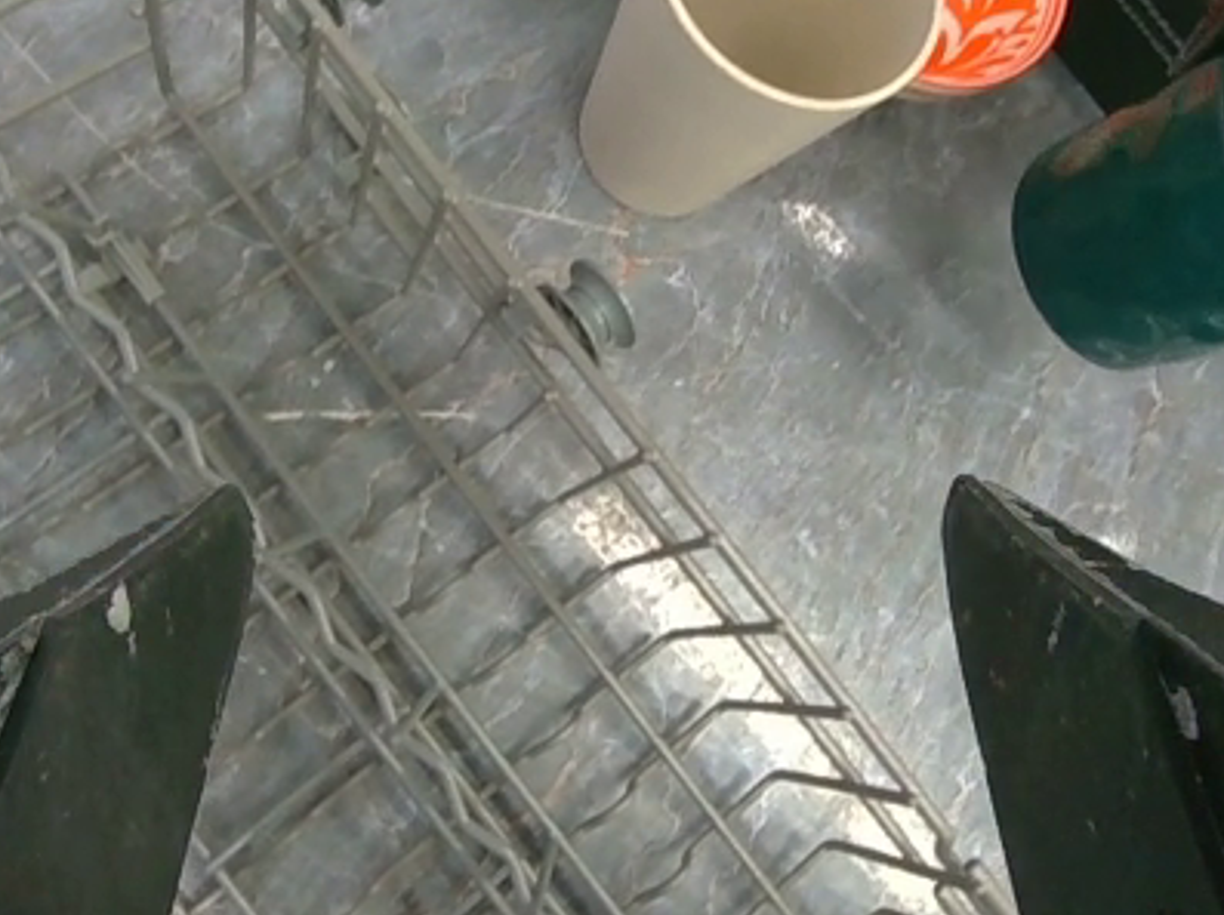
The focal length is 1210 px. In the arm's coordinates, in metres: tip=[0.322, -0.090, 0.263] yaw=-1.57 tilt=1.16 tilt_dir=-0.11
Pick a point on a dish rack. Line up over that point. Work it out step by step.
Dish rack: at (553, 824)
Going straight down, the gripper lands at: (414, 622)
Offset right in the image ≈ 0.046 m
Offset up in the image ≈ -0.062 m
Image right, in the arm's axes = (cos(yaw), sin(yaw)) = (cos(-1.57), sin(-1.57)) = (0.001, -1.000)
Image up, in the arm's axes = (-sin(yaw), cos(yaw)) = (1.000, 0.001)
Move = offset right * image right + offset up * image up = 0.046 * (0.001, -1.000) + (-0.062) * (1.000, 0.001) = (-0.062, -0.046) m
New position = tip + move = (0.322, -0.090) + (-0.062, -0.046) = (0.260, -0.136) m
Length of the move = sqrt((-0.062)^2 + (-0.046)^2) = 0.077 m
Lined up already (within 0.02 m)? 0.077 >= 0.02, so no
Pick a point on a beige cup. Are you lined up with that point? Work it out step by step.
Beige cup: at (781, 7)
Going straight down, the gripper lands at: (414, 622)
Offset right in the image ≈ 0.110 m
Offset up in the image ≈ 0.202 m
Image right, in the arm's axes = (cos(yaw), sin(yaw)) = (cos(-1.57), sin(-1.57)) = (0.001, -1.000)
Image up, in the arm's axes = (-sin(yaw), cos(yaw)) = (1.000, 0.001)
Move = offset right * image right + offset up * image up = 0.110 * (0.001, -1.000) + 0.202 * (1.000, 0.001) = (0.202, -0.110) m
New position = tip + move = (0.322, -0.090) + (0.202, -0.110) = (0.524, -0.200) m
Length of the move = sqrt(0.202^2 + (-0.110)^2) = 0.230 m
Lined up (within 0.02 m)? 0.230 >= 0.02, so no
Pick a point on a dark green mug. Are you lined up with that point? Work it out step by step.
Dark green mug: at (1197, 223)
Going straight down, the gripper lands at: (414, 622)
Offset right in the image ≈ 0.206 m
Offset up in the image ≈ 0.107 m
Image right, in the arm's axes = (cos(yaw), sin(yaw)) = (cos(-1.57), sin(-1.57)) = (0.001, -1.000)
Image up, in the arm's axes = (-sin(yaw), cos(yaw)) = (1.000, 0.001)
Move = offset right * image right + offset up * image up = 0.206 * (0.001, -1.000) + 0.107 * (1.000, 0.001) = (0.107, -0.206) m
New position = tip + move = (0.322, -0.090) + (0.107, -0.206) = (0.429, -0.296) m
Length of the move = sqrt(0.107^2 + (-0.206)^2) = 0.232 m
Lined up (within 0.02 m)? 0.232 >= 0.02, so no
